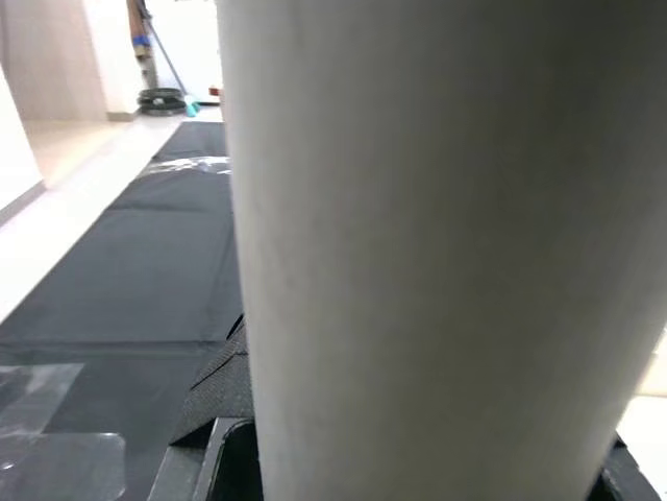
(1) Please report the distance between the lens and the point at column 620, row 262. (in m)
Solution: 0.042 meters
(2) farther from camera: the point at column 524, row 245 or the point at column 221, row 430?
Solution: the point at column 221, row 430
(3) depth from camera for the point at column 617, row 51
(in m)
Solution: 0.035 meters
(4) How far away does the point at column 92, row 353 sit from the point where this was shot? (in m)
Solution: 0.282 meters
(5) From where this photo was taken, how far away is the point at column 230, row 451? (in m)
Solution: 0.063 meters
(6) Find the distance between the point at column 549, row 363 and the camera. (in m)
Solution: 0.046 meters
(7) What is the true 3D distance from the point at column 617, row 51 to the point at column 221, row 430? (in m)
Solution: 0.066 meters
